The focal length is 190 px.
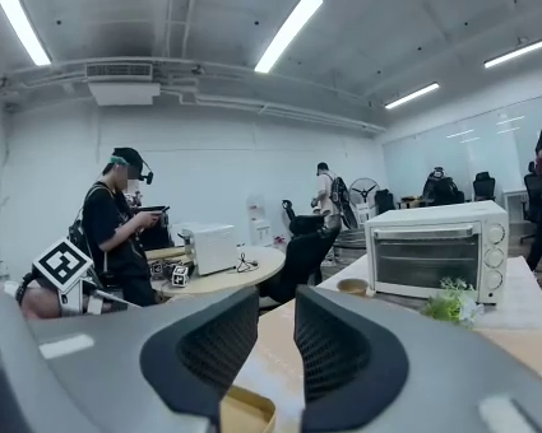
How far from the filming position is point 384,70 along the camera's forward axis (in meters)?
3.03

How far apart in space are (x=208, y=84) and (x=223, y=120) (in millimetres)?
686

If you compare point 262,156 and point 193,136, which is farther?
point 262,156

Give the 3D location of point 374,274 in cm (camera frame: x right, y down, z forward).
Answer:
(34.5, 20.2, 59.9)

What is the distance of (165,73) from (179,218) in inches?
83.79

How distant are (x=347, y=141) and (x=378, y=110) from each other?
1.47 meters

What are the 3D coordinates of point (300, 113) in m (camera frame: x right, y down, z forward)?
(0.530, -1.862, 3.182)

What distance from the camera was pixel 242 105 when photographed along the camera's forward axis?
270.0cm

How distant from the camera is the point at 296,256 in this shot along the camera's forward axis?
1.24 meters

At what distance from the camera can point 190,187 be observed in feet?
9.26

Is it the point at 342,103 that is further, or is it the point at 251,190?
the point at 342,103

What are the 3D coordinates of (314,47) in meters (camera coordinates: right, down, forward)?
(0.711, -2.785, 2.451)

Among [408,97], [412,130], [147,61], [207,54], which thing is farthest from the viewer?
[412,130]

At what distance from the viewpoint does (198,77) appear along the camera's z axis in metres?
2.30

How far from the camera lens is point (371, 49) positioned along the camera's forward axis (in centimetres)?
242.6

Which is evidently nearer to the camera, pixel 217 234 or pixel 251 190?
pixel 217 234

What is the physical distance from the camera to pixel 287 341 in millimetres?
476

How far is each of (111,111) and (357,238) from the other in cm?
372.4

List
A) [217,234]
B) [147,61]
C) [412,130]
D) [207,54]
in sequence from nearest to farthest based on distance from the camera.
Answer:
[217,234] < [147,61] < [207,54] < [412,130]

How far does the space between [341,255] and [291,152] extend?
2.09 m

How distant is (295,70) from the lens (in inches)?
120.05

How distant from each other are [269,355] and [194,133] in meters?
3.16

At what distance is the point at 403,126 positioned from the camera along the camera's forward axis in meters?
3.82
